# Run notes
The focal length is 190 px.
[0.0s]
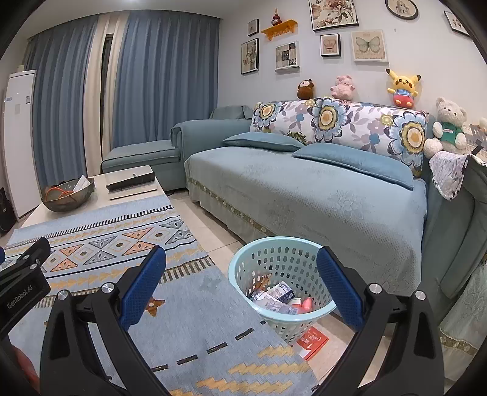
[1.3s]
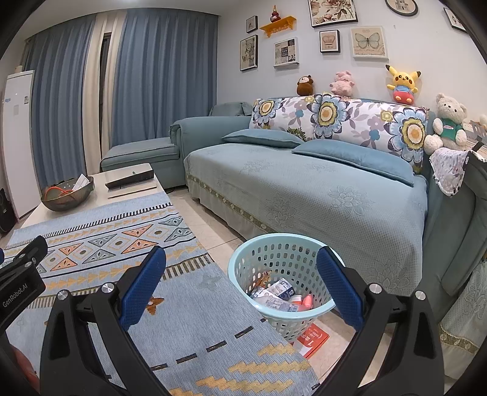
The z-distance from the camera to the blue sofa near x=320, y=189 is 58 centimeters.
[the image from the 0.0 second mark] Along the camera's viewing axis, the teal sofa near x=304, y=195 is 60 centimeters out.
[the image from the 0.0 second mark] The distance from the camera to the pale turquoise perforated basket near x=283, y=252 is 51 centimeters.
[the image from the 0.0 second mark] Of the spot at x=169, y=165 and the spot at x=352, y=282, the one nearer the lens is the spot at x=352, y=282.
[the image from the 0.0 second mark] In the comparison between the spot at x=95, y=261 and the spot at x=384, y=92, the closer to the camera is the spot at x=95, y=261.
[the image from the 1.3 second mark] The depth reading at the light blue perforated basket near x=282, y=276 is 53 centimeters.
